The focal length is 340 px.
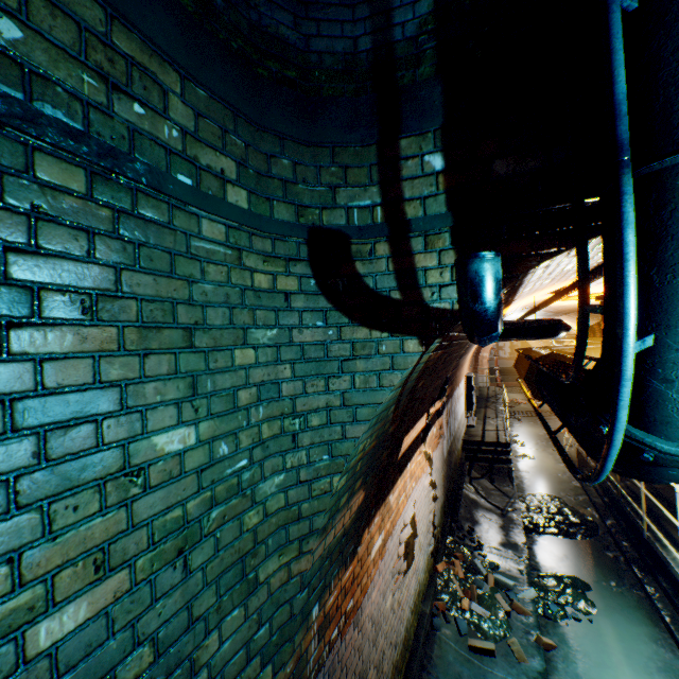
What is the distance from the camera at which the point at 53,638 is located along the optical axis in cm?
88

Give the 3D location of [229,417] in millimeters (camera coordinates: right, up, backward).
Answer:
(-480, -341, -1484)

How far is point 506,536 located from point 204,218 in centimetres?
835

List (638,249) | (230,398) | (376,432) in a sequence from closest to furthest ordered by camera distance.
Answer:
(638,249) < (230,398) < (376,432)

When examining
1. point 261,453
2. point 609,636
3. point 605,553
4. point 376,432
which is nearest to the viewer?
point 261,453

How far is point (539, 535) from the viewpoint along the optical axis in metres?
7.30

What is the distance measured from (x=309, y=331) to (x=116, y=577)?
1.24 metres

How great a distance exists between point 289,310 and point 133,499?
105 cm

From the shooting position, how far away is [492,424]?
12797 mm

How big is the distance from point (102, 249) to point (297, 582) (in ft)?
5.84

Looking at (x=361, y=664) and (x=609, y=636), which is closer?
(x=361, y=664)

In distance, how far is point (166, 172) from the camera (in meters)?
1.24

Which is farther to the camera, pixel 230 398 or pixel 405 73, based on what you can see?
pixel 405 73

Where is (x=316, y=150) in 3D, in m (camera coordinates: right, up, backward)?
(-0.13, 1.07, -1.91)

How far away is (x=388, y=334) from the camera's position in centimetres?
192

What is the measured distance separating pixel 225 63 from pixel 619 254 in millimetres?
1764

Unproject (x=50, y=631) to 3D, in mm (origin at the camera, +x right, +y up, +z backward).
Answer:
(-741, -749, -870)

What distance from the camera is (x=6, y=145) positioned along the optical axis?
2.77ft

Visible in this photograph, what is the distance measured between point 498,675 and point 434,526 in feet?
6.03

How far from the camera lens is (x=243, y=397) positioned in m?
1.56

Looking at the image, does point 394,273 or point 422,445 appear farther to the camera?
point 422,445

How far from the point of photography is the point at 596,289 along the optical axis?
3.41m

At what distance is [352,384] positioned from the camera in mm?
1908
